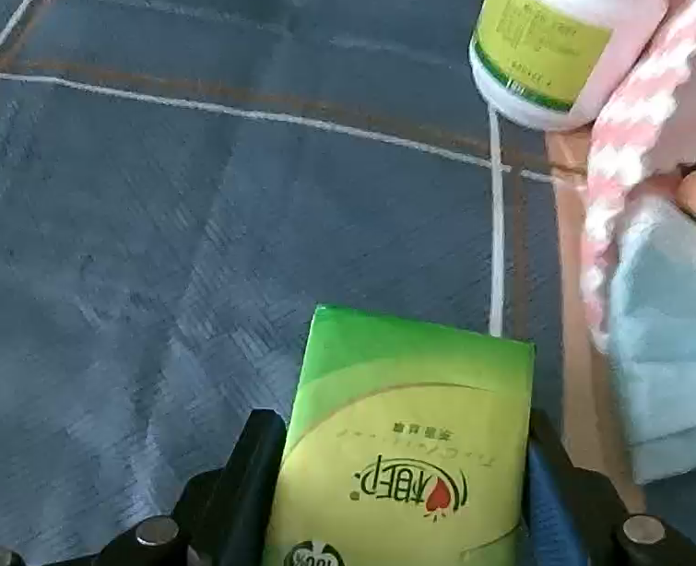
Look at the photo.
depth to the point at (602, 180)	0.146m.
the blue plaid tablecloth at (120, 162) depth from viewpoint	0.168m.
camera proximity the point at (339, 221) vs the green tissue pack at (406, 466)	The green tissue pack at (406, 466).
the point at (194, 119) z-depth	0.178m.
